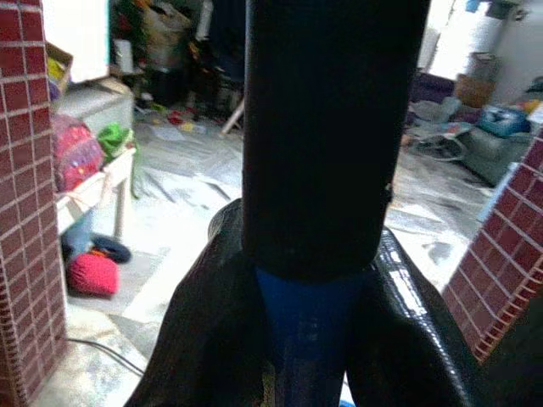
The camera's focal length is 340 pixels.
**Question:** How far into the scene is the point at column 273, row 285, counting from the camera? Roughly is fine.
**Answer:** 6 centimetres.

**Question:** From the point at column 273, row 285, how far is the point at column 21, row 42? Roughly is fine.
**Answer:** Roughly 66 centimetres.

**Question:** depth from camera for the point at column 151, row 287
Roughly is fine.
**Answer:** Its depth is about 119 centimetres.

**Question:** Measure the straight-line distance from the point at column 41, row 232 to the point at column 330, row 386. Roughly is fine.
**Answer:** Close to 79 centimetres.

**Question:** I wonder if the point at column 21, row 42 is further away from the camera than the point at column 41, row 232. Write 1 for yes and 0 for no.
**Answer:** 0

